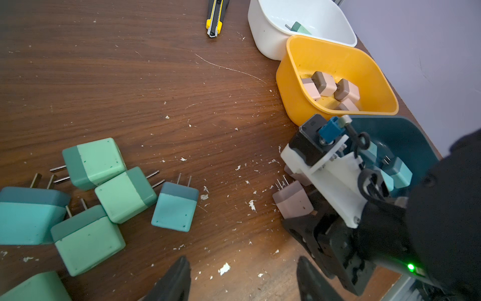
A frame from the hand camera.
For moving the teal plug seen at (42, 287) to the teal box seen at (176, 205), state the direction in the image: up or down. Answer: up
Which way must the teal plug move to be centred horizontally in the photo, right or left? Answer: right
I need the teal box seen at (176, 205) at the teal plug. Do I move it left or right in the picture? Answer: left
